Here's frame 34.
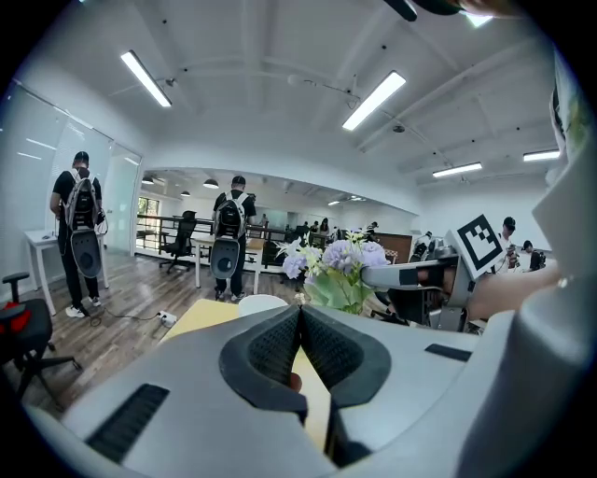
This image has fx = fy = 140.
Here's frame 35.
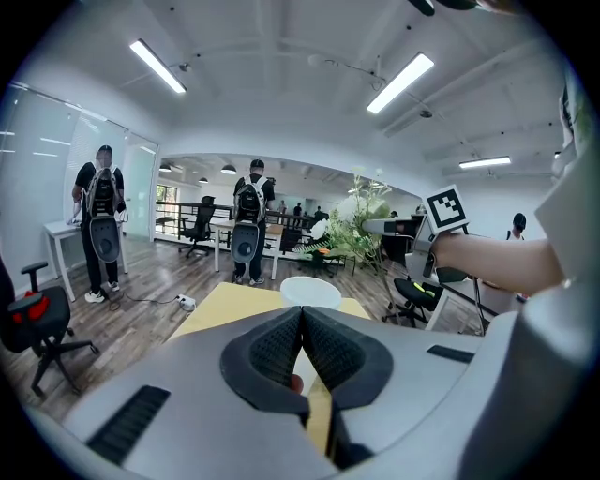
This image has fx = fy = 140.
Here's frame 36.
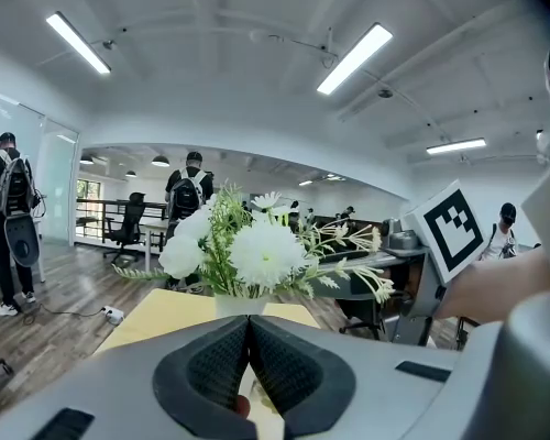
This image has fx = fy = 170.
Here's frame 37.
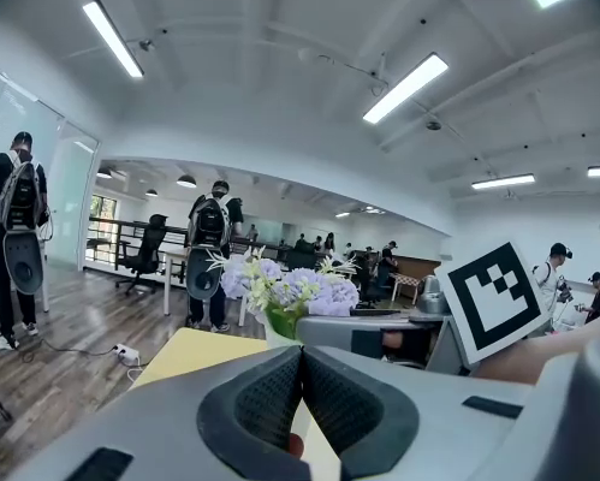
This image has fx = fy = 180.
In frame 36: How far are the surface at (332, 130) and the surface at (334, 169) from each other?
About 0.99 m, straight-line.
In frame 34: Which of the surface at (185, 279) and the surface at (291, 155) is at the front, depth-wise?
The surface at (185, 279) is in front.
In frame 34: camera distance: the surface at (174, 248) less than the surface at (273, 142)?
yes
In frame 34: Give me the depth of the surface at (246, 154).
It's 2.99 m away.
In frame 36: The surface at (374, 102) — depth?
Around 2.85 m.
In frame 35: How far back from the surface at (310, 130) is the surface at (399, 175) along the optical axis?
Around 0.49 m deeper.
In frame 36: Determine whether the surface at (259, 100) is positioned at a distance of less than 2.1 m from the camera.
no
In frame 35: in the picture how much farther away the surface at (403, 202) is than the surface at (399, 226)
Estimated 5.01 m.
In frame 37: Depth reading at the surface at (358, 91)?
About 2.70 m from the camera.
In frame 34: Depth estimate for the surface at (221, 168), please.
2.87 m or so.
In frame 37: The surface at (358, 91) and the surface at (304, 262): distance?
My estimate is 3.19 m.
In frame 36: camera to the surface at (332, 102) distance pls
The surface at (332, 102) sits about 3.54 m away.
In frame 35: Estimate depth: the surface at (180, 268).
Maybe 1.98 m.
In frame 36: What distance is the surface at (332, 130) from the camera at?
Approximately 3.80 m.
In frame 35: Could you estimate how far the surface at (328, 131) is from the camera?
Around 3.00 m.
